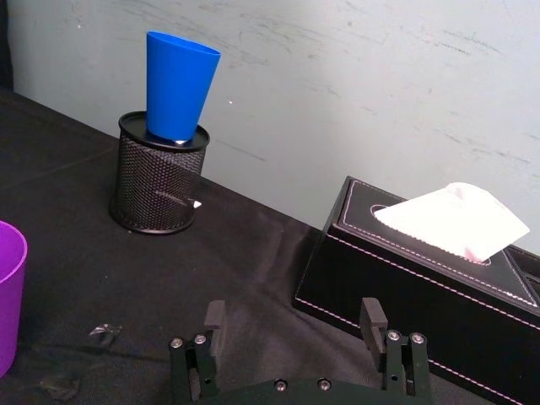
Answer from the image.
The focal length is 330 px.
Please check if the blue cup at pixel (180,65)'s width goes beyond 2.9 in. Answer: No
